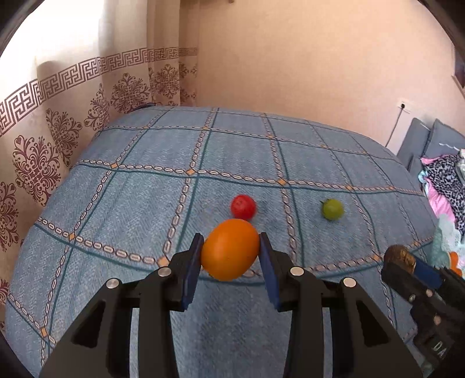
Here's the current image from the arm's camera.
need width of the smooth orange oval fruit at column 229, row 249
41mm

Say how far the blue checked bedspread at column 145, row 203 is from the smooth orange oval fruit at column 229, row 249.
135mm

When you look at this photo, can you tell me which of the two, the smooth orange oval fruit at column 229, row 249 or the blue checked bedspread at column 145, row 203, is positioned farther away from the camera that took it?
the blue checked bedspread

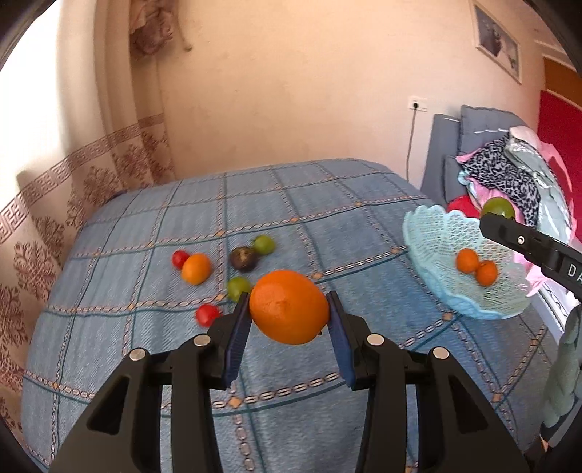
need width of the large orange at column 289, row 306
40mm

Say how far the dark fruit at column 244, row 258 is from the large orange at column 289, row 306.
192mm

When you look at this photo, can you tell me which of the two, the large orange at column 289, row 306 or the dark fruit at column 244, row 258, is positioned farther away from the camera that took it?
the dark fruit

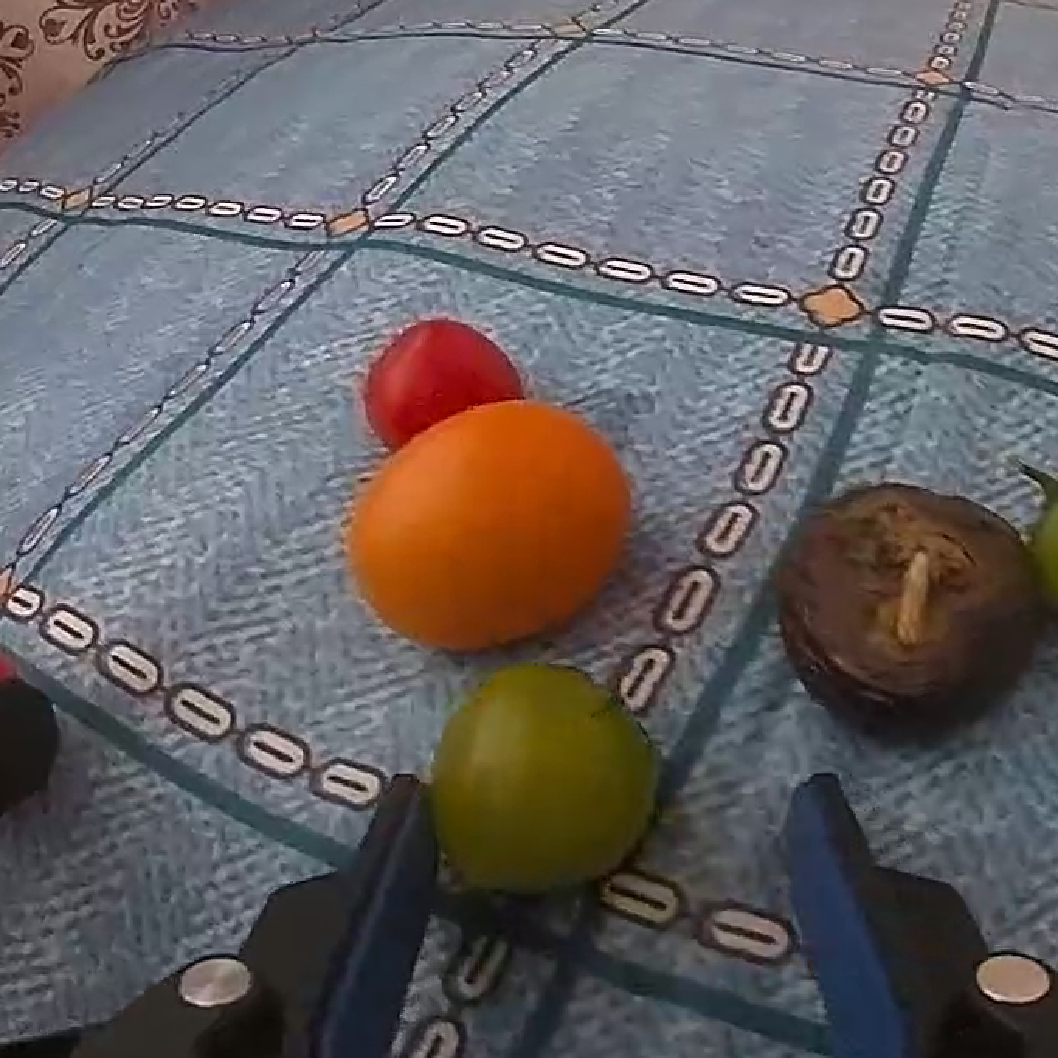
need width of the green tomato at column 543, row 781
29mm

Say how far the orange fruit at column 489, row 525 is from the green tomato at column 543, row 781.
39mm

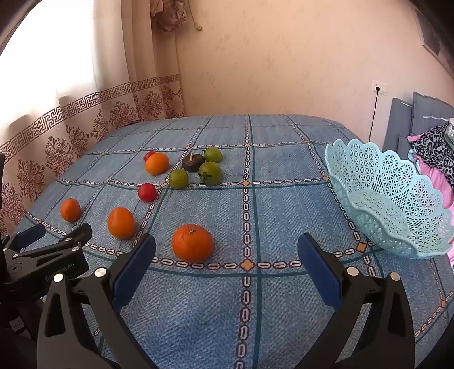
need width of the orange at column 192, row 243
39mm

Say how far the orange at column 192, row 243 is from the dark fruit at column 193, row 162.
160mm

